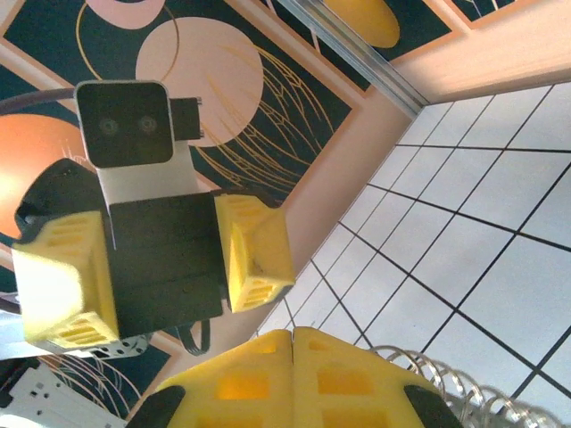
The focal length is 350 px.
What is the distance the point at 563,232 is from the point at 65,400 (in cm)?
58.0

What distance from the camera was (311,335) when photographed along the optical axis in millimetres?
84

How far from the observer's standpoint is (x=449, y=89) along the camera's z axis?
0.654 metres

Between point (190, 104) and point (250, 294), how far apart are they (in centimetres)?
10.7

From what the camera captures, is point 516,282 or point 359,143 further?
point 359,143

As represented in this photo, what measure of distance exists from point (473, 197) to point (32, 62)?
0.787 meters

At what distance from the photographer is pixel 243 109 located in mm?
733

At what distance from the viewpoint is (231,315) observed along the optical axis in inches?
31.86

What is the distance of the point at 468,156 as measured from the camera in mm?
500

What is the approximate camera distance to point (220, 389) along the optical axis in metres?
0.069

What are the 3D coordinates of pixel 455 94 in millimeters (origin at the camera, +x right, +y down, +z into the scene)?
(316, -230, 650)

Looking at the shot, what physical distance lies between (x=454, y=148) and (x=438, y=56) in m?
0.171

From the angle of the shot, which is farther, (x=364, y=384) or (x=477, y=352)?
(x=477, y=352)

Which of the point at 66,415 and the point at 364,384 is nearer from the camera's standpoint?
the point at 364,384

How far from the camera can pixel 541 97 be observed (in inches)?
17.38

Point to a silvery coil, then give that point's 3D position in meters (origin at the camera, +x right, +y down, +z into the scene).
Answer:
(445, 374), at (0.153, 0.149, 0.333)

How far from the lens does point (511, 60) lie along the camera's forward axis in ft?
1.591

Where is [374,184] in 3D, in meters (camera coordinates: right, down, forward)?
(0.180, -0.068, 0.714)
